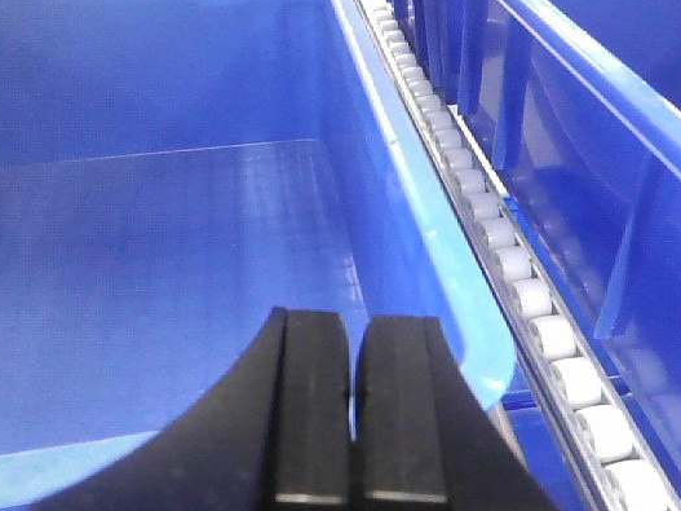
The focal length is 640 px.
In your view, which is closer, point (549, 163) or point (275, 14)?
point (549, 163)

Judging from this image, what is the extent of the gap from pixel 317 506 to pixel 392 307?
241mm

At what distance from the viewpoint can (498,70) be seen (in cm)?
48.8

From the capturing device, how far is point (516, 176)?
50.2 cm

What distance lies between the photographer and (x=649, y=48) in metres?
0.604

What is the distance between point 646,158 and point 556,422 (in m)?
0.166

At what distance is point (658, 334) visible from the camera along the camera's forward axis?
0.335 m

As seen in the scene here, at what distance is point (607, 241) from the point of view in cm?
36.7

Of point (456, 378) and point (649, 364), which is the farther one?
point (649, 364)

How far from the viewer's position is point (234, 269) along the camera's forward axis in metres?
0.447

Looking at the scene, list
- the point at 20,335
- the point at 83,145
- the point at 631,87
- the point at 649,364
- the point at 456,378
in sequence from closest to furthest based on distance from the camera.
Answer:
the point at 456,378 < the point at 631,87 < the point at 649,364 < the point at 20,335 < the point at 83,145

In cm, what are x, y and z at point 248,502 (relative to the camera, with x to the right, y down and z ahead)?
(-1.0, 2.6, 6.9)

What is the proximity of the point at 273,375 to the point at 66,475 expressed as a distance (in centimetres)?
9.4

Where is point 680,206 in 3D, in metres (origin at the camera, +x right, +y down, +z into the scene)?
(0.151, -0.022, 0.285)

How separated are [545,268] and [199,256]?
0.825 feet

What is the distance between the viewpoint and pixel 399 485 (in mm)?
80

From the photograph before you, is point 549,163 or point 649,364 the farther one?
point 549,163

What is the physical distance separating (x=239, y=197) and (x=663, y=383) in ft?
1.054

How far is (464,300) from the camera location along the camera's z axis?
0.661ft

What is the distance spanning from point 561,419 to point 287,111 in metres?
0.328

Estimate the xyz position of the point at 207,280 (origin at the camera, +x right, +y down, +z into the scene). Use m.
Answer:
(-0.091, 0.017, 0.440)

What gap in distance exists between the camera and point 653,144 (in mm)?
287

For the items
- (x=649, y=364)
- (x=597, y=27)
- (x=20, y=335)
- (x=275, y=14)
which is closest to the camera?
(x=649, y=364)
